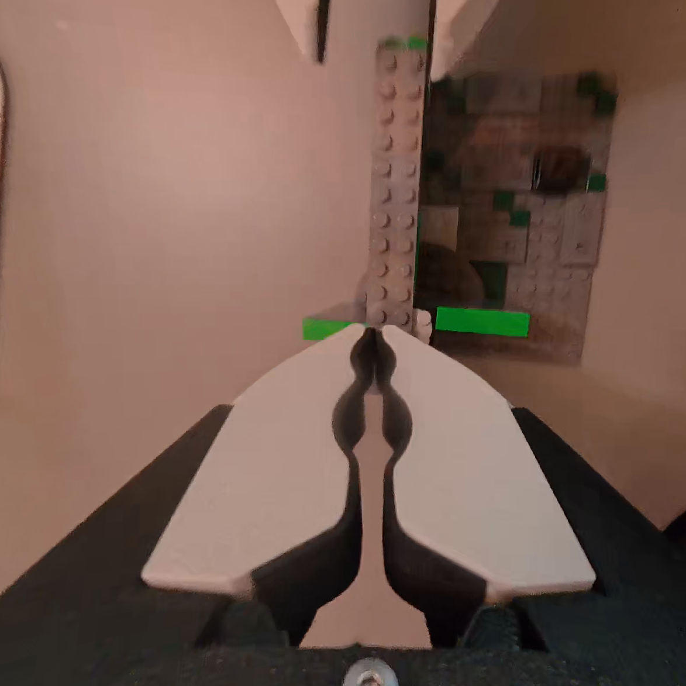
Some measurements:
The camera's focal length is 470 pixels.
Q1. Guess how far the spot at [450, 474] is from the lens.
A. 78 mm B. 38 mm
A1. A

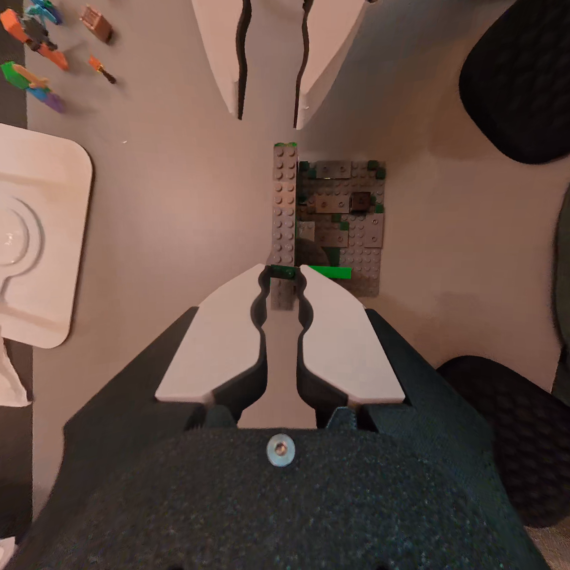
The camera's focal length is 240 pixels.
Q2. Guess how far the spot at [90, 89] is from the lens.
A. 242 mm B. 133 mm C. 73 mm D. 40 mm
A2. A

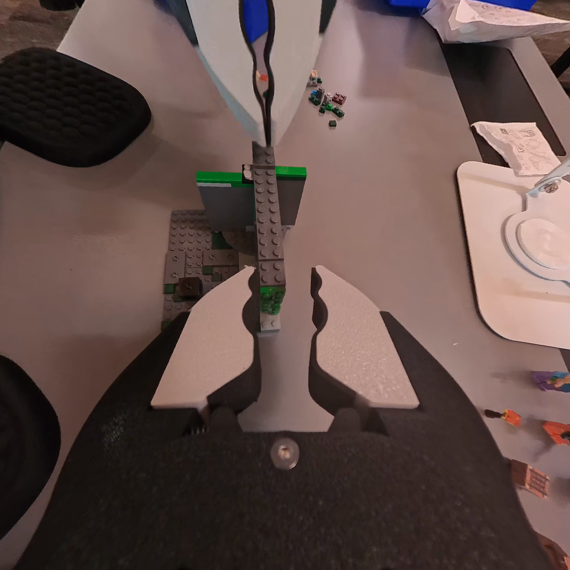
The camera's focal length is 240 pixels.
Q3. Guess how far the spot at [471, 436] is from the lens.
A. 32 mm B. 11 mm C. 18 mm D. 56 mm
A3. D

